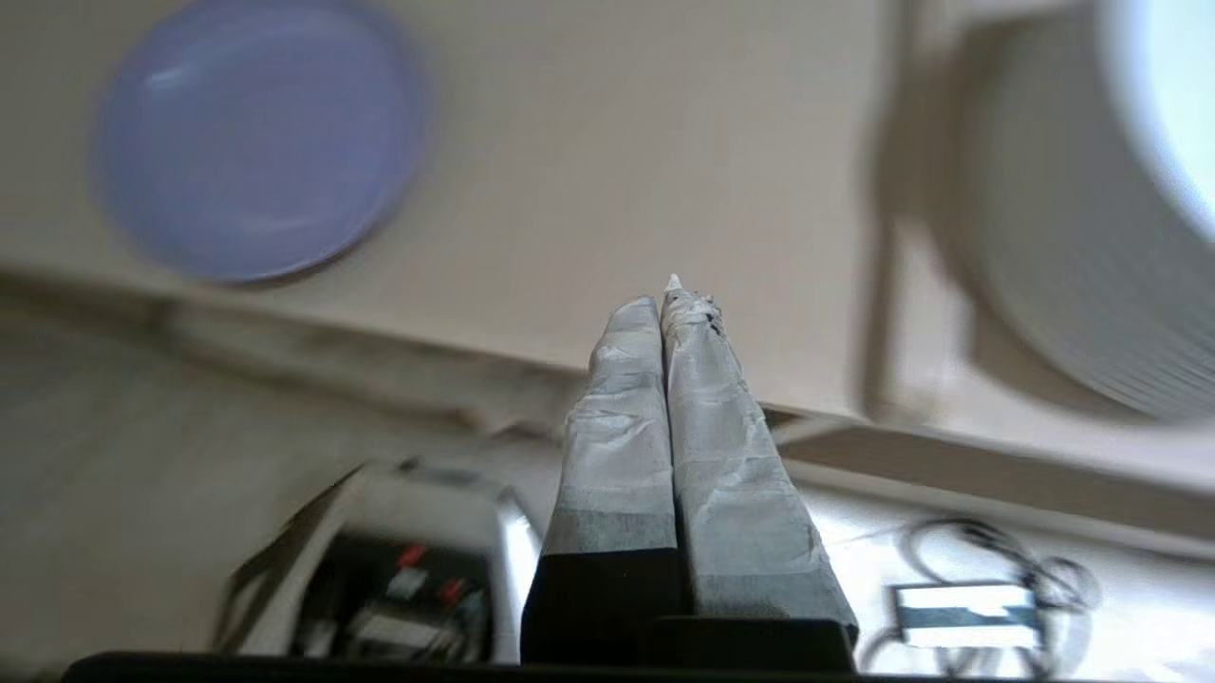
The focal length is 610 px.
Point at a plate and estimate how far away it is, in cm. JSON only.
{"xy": [257, 138], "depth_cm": 34.7}
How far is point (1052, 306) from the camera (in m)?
0.275
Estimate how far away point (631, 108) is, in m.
0.344
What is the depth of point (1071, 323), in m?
0.275
